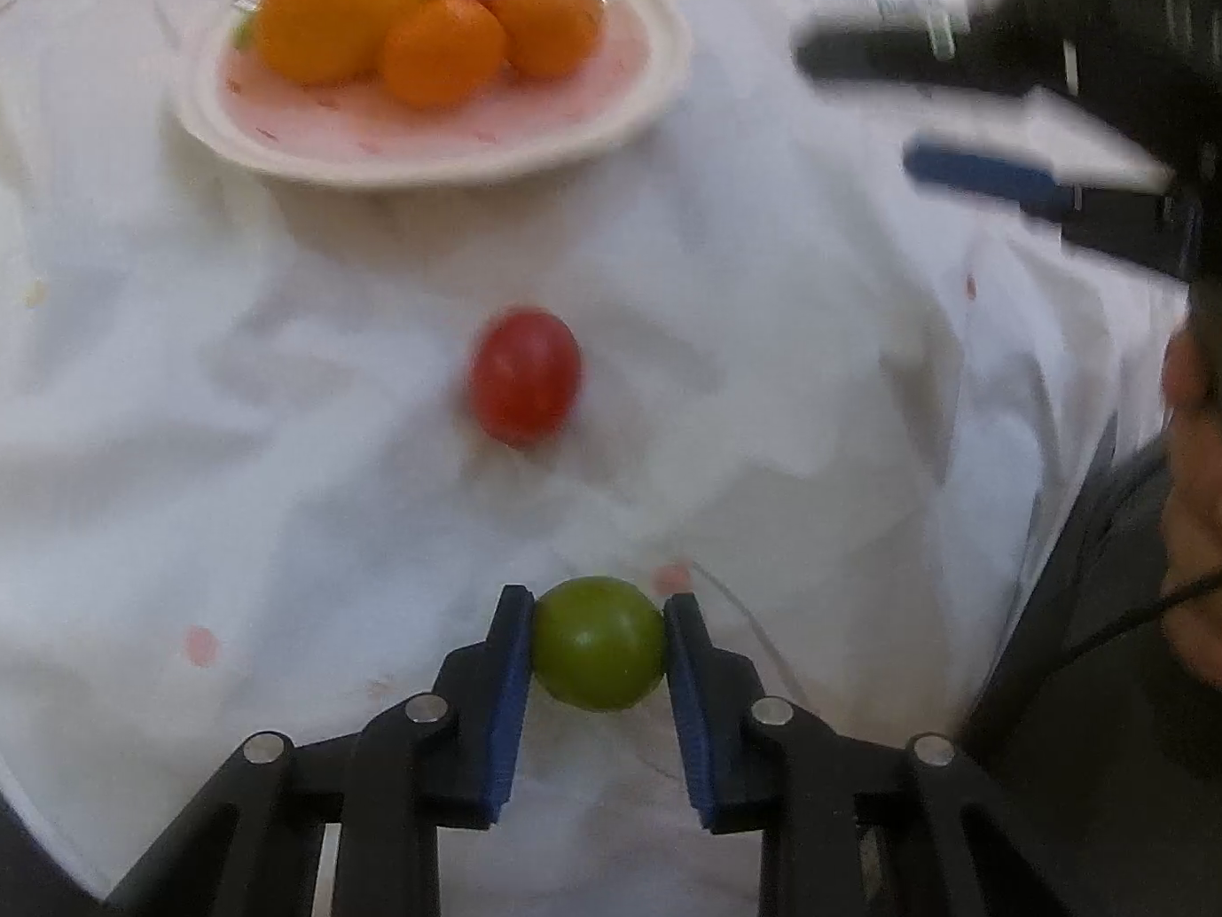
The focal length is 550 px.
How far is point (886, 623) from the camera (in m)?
0.163
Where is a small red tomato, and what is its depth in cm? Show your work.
Location: (524, 374)
Edges: (496, 441), (553, 315)
Apparent size = √((553 − 496)² + (441 − 315)²) = 138 px
True size ≈ 3.8 cm
Depth = focal length × true size / apparent size = 550 × 3.8 / 138 = 15.1 cm
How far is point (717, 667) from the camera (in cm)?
9.5
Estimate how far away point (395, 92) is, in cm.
14.5
